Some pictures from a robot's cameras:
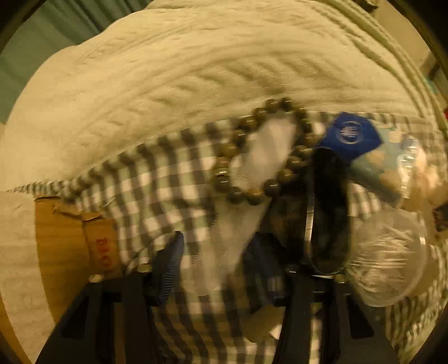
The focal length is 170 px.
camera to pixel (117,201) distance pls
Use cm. 11.8 cm
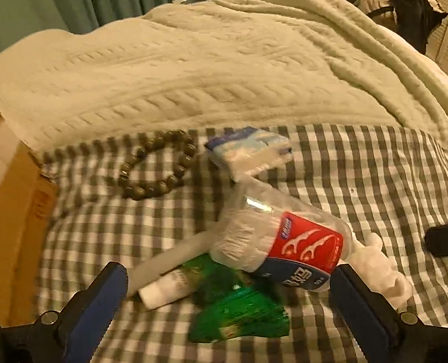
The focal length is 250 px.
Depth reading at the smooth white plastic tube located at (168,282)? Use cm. 18.5 cm
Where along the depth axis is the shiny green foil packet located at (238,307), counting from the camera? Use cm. 15.9 cm
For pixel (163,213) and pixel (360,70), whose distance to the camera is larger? pixel (360,70)
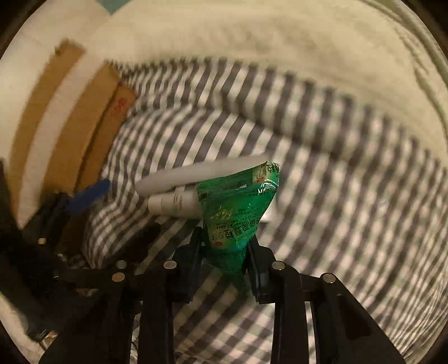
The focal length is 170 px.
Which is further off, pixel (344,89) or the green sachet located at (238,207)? pixel (344,89)
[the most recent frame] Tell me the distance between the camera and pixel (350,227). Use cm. 10.8 cm
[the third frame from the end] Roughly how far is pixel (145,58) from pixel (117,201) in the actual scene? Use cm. 14.1 cm
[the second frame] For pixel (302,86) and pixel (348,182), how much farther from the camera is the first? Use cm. 5.4 cm
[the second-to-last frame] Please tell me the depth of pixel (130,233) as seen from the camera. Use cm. 21.1 cm
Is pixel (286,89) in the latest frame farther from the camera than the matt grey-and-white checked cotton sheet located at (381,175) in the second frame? no
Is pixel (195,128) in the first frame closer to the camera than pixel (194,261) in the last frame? no
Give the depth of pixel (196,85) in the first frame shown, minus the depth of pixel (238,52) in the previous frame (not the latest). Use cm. -23.9 cm
